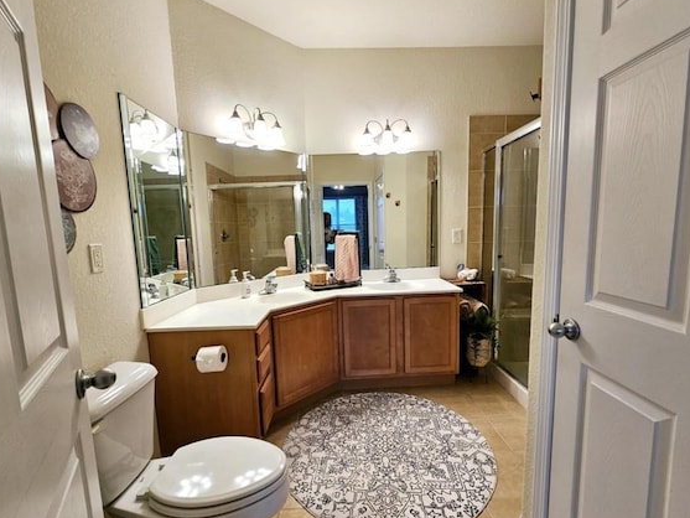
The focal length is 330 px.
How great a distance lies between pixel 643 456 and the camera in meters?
0.74

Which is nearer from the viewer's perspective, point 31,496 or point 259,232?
point 31,496

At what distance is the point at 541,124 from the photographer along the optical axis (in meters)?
1.12

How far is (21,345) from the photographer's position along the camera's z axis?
50 centimetres

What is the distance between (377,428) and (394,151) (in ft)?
6.74

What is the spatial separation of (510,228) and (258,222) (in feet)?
6.25

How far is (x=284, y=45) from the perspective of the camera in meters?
2.43

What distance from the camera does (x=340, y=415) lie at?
214 cm

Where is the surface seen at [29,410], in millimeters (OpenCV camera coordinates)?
(-475, 229, 492)

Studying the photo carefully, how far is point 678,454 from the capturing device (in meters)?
0.66

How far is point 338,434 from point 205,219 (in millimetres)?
1549

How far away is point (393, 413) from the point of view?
2157 mm

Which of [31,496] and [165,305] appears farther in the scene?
[165,305]

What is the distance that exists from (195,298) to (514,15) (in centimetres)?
280

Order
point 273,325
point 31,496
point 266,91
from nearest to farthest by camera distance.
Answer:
point 31,496
point 273,325
point 266,91

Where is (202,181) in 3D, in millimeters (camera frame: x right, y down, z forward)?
(-893, -483, 2072)

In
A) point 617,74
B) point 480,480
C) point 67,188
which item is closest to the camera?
point 617,74

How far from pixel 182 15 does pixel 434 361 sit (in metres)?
2.72

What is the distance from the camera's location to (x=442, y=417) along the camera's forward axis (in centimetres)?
210

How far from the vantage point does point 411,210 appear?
2.77 meters

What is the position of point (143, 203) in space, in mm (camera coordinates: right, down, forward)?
(-983, -267, 1608)

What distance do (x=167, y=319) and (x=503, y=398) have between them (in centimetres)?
226

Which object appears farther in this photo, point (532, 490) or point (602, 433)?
point (532, 490)
